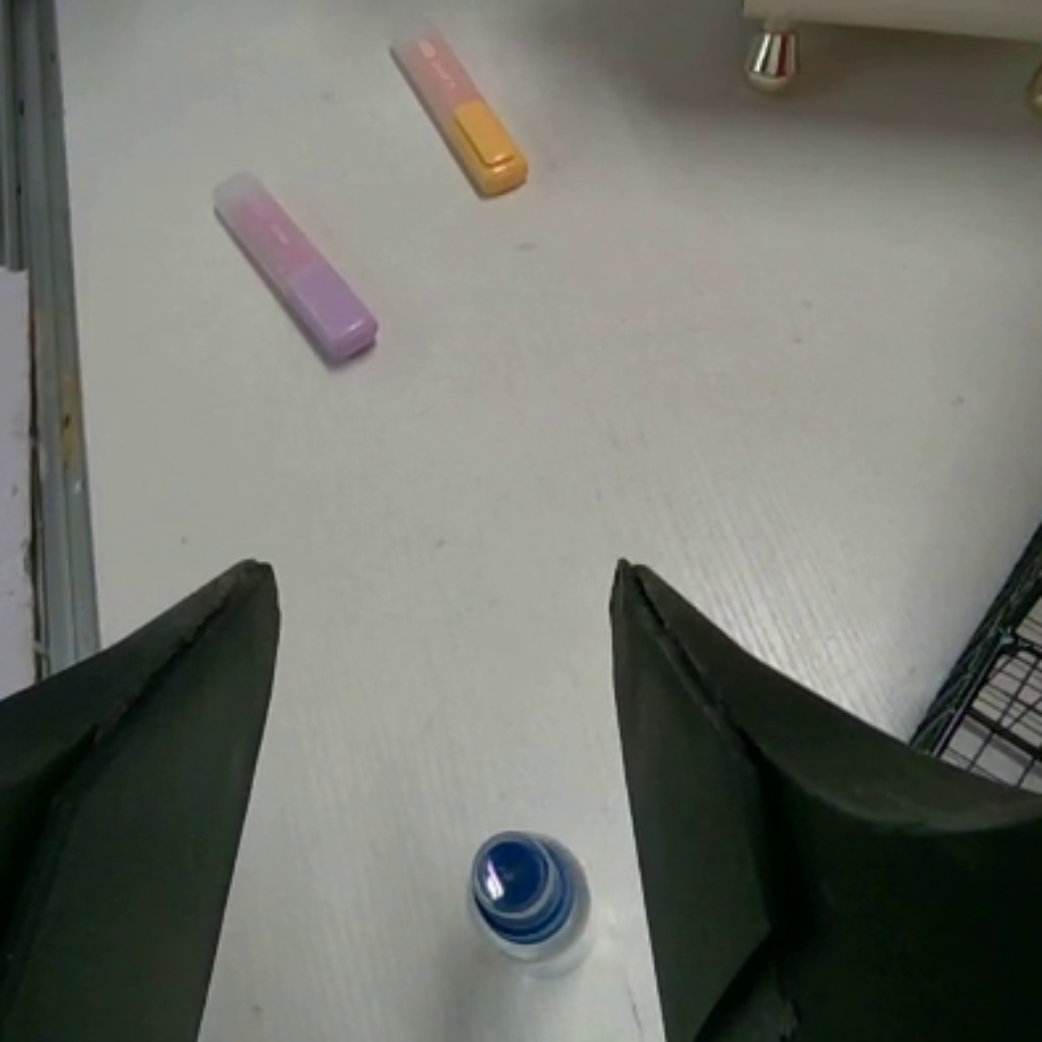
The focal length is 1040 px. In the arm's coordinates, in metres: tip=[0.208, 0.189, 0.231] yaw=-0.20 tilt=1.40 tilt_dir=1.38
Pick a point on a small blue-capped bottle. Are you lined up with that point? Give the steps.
Small blue-capped bottle: pixel (526, 890)
Spot straight below the gripper: (521, 852)
Gap right in the image ≈ 0.007 m
Gap up in the image ≈ -0.027 m
Image right, in the arm's axes = (cos(yaw), sin(yaw)) = (cos(-0.20), sin(-0.20)) = (0.980, -0.199)
Image up, in the arm's axes = (-sin(yaw), cos(yaw)) = (0.199, 0.980)
Move = gap right × image right + gap up × image up = 0.007 × (0.980, -0.199) + (-0.027) × (0.199, 0.980) = (0.001, -0.028) m
New position = tip + move = (0.208, 0.189) + (0.001, -0.028) = (0.209, 0.161) m
Length of the move = √(0.001² + (-0.028)²) = 0.028 m
Lined up (within 0.02 m)? 0.028 ≥ 0.02, so no
